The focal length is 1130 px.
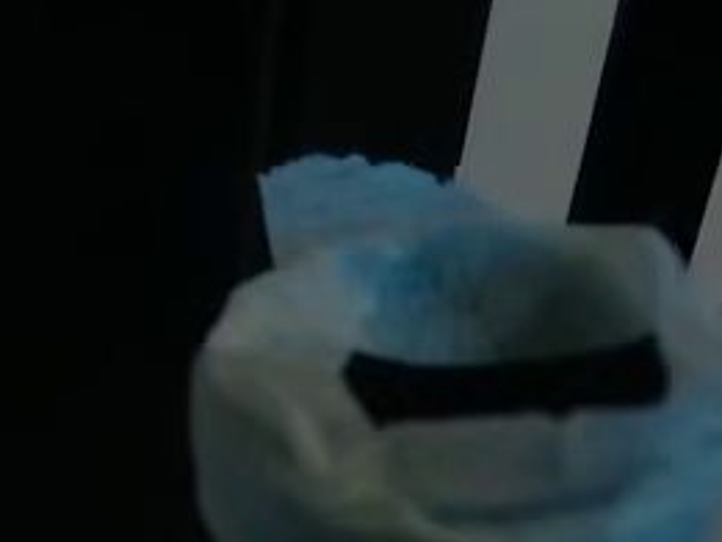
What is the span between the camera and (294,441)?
129 millimetres

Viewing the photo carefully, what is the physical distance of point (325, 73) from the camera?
862mm

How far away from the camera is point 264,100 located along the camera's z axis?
0.88m

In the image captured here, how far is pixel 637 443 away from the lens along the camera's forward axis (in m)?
0.11

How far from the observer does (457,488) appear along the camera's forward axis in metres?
0.12

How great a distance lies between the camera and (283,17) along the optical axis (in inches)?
33.74

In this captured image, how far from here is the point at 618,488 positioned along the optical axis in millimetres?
118

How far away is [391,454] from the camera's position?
12.7 centimetres
